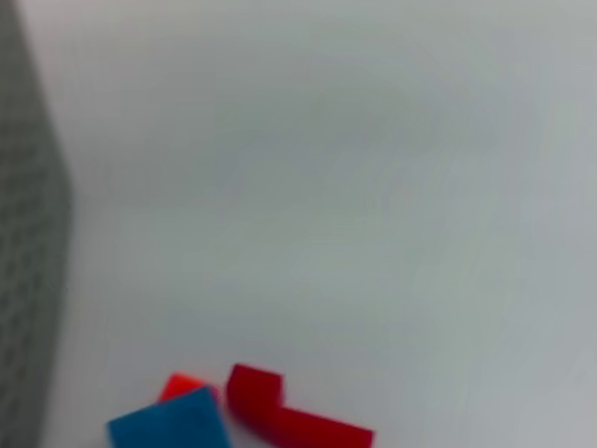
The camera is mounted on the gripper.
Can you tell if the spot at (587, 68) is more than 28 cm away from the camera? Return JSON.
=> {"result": true}
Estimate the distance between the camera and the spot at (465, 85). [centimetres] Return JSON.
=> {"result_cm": 35.2}
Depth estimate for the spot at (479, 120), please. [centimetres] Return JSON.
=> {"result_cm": 34.1}
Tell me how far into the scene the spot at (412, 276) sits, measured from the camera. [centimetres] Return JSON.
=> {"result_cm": 30.0}
